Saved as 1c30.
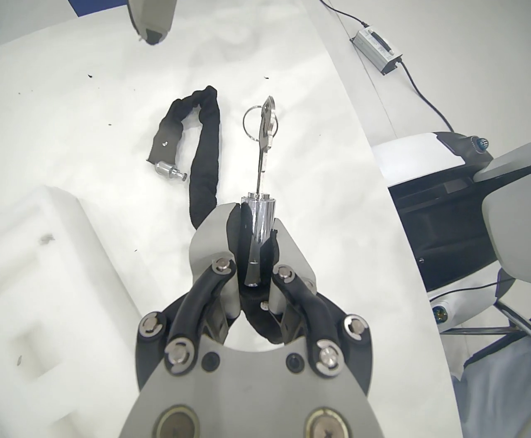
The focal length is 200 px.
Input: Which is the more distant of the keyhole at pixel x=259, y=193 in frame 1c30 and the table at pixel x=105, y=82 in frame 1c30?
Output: As for the keyhole at pixel x=259, y=193 in frame 1c30 and the table at pixel x=105, y=82 in frame 1c30, the farther away is the table.
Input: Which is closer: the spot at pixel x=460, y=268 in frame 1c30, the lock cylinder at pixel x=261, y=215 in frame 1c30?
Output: Of the spot at pixel x=460, y=268 in frame 1c30 and the lock cylinder at pixel x=261, y=215 in frame 1c30, nearest the camera position is the lock cylinder at pixel x=261, y=215 in frame 1c30.
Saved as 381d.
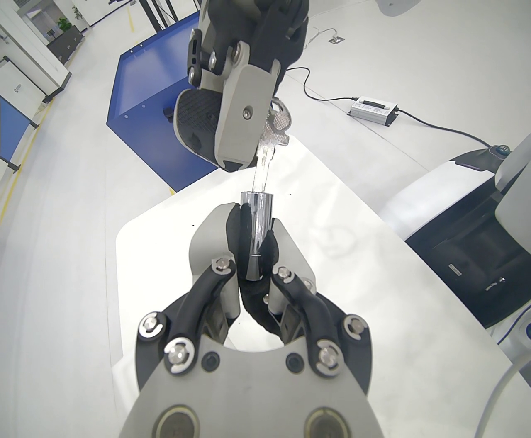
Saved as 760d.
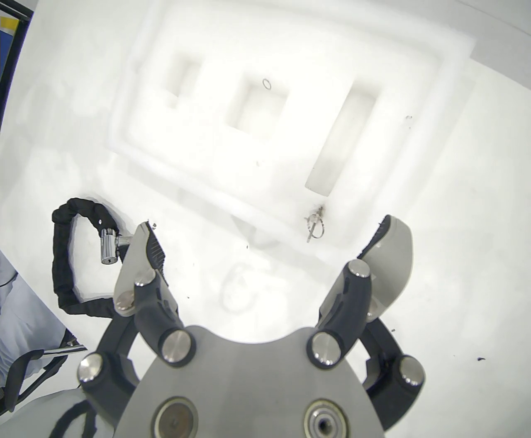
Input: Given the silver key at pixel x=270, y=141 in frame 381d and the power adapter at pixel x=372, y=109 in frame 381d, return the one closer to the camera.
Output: Between the silver key at pixel x=270, y=141 in frame 381d and the power adapter at pixel x=372, y=109 in frame 381d, the one closer to the camera is the silver key.
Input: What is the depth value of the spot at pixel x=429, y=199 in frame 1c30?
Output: The distance from the camera to the spot at pixel x=429, y=199 in frame 1c30 is 0.604 metres.
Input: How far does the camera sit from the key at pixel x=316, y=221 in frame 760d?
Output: Measured from the camera, the key at pixel x=316, y=221 in frame 760d is 0.176 metres away.
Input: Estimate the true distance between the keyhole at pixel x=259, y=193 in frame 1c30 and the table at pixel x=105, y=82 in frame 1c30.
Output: As the crow flies, the keyhole at pixel x=259, y=193 in frame 1c30 to the table at pixel x=105, y=82 in frame 1c30 is 0.322 metres.
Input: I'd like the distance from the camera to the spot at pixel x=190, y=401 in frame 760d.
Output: Relative to the camera, the spot at pixel x=190, y=401 in frame 760d sits at a depth of 0.047 metres.
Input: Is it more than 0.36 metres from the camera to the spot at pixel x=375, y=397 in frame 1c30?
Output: no
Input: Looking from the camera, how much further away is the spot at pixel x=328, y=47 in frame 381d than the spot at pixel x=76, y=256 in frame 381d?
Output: The spot at pixel x=328, y=47 in frame 381d is more remote from the camera than the spot at pixel x=76, y=256 in frame 381d by 0.396 metres.
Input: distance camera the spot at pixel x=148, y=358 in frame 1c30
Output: The spot at pixel x=148, y=358 in frame 1c30 appears at a camera distance of 0.062 metres.
